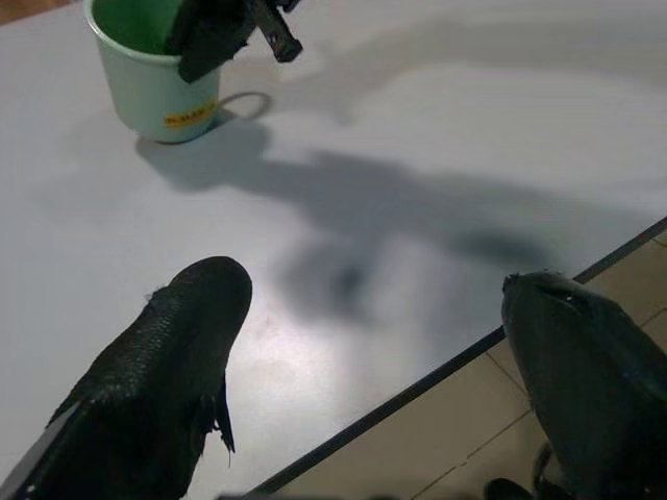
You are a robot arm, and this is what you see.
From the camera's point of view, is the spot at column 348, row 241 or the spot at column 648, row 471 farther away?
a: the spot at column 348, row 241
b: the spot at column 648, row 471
a

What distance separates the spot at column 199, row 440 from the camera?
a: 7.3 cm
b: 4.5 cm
a

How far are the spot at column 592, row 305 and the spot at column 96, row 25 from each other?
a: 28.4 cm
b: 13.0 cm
a

